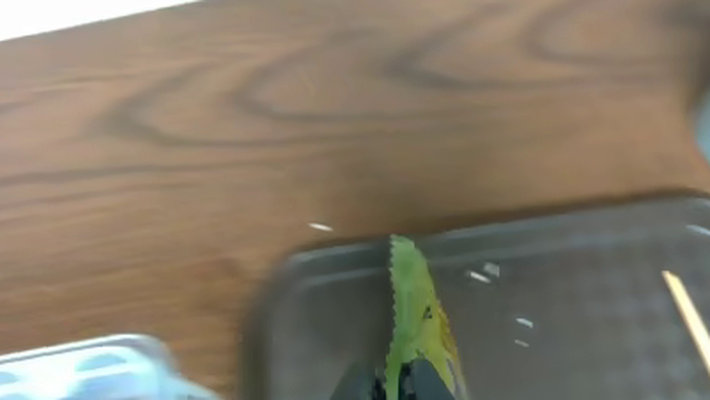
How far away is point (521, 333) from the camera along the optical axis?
30.8 centimetres

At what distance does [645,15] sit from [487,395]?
0.281 metres

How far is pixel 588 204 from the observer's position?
13.22 inches

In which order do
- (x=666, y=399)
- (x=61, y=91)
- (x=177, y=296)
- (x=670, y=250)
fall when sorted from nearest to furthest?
(x=666, y=399) < (x=670, y=250) < (x=177, y=296) < (x=61, y=91)

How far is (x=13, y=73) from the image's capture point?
0.440 meters

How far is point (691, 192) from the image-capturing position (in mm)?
330

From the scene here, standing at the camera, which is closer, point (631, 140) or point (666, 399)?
point (666, 399)

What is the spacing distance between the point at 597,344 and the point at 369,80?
0.721 feet

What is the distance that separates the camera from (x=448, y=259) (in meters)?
0.330

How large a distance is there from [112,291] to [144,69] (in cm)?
16.5

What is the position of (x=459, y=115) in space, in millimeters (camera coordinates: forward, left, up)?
(373, -69, 55)

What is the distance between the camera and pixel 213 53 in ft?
1.382

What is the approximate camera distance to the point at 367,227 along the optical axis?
350mm

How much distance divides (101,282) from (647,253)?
32.2cm

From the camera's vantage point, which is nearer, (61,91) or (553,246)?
(553,246)

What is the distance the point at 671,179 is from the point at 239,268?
26.5 cm

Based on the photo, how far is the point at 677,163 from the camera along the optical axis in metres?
0.338

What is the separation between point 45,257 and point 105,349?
0.166 meters

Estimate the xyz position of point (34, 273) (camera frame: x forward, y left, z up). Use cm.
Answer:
(36.8, 19.7, -4.5)

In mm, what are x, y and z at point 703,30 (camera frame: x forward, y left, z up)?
(374, -239, 116)

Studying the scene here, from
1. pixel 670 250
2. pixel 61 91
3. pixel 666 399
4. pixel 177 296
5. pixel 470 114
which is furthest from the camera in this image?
pixel 61 91

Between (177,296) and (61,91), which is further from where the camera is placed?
(61,91)

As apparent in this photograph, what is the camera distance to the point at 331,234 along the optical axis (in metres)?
0.350
